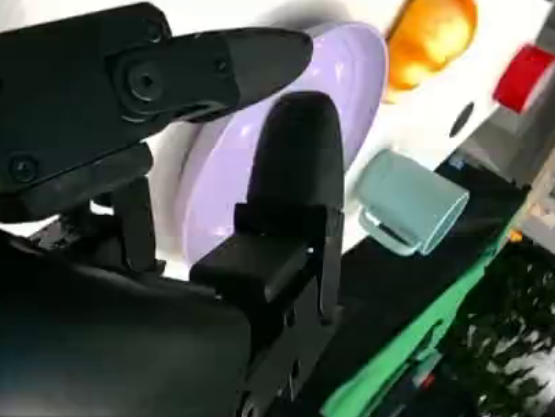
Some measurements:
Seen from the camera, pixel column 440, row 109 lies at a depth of 25in.
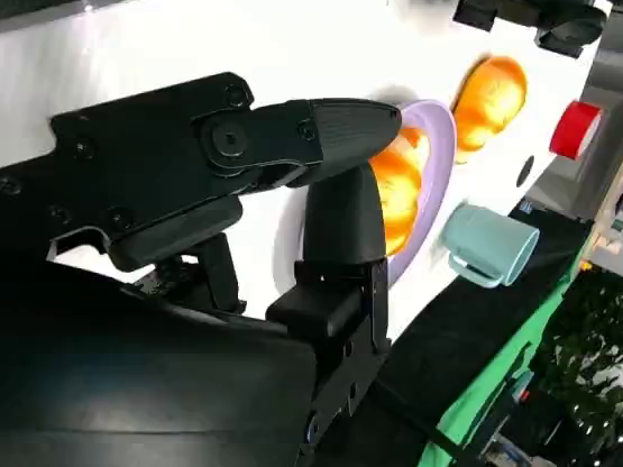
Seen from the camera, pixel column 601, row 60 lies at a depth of 76in.
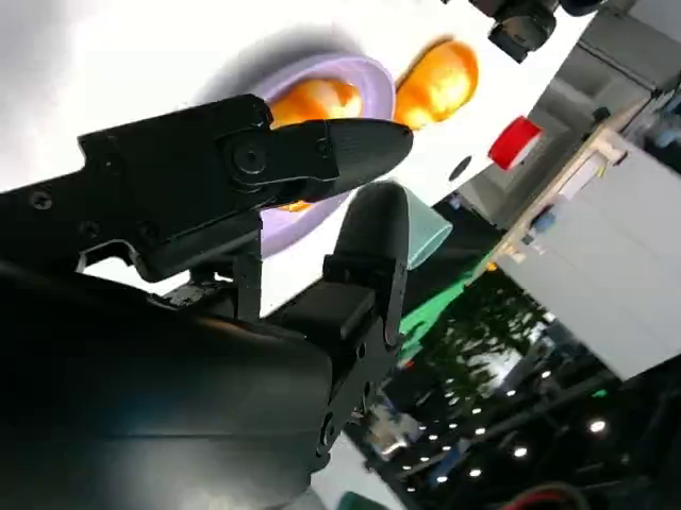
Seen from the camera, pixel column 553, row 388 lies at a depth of 164in.
